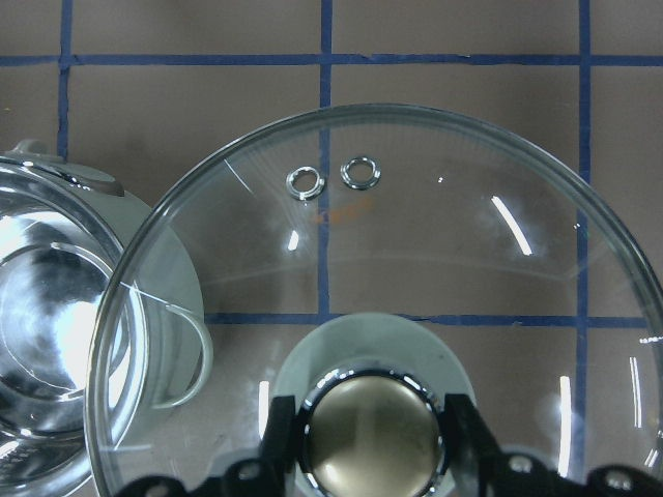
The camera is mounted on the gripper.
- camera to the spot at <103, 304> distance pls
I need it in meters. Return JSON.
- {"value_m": 0.203}
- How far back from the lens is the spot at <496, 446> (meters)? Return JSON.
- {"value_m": 0.120}
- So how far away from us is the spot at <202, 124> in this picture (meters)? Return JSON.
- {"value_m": 0.440}
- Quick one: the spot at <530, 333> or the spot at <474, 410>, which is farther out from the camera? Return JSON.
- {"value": "spot at <530, 333>"}
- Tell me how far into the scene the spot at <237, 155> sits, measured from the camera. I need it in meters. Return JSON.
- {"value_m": 0.208}
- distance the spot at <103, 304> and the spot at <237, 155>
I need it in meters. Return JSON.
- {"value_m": 0.085}
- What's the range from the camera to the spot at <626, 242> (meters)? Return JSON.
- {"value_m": 0.189}
